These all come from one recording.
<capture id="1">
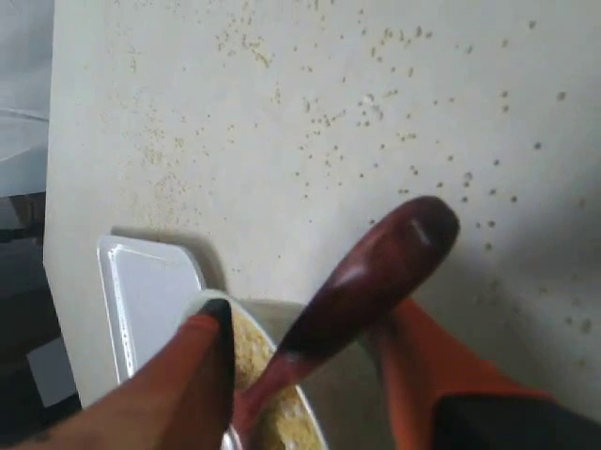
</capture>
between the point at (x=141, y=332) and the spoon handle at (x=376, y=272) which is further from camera The point at (x=141, y=332).
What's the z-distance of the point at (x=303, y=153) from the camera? 20.5cm.
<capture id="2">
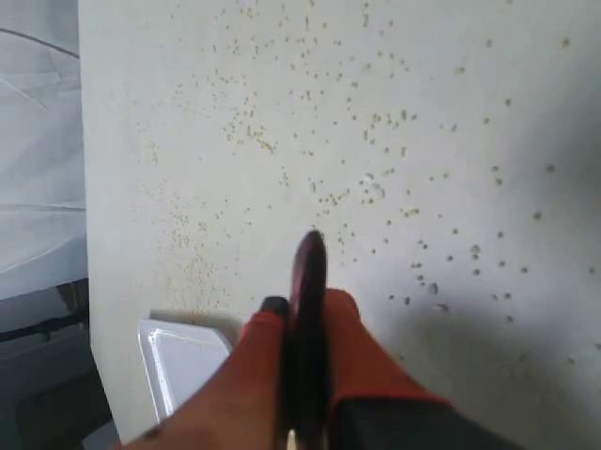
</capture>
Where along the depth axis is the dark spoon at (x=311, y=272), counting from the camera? 8.9cm.
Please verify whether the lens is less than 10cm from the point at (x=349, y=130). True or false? False.
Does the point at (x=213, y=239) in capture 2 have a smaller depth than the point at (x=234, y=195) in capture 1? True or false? False.
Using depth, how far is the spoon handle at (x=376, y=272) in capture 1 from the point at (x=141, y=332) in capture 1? 41.2cm.
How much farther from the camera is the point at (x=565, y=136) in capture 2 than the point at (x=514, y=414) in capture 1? 4.7cm.
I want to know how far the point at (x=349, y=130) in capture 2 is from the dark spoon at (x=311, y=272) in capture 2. 10.0cm.
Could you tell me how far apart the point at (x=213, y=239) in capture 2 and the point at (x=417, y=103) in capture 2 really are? 19.4cm.
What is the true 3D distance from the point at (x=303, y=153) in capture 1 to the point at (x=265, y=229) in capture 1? 5.4cm.
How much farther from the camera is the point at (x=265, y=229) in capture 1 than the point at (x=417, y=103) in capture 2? 9.2cm.
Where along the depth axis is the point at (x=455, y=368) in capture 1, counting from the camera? 8.4cm.
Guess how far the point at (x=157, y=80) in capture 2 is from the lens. 33.6cm.
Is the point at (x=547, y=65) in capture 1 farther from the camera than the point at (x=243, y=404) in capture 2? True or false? True.
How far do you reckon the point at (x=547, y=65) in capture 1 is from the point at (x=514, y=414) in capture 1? 9.1cm.
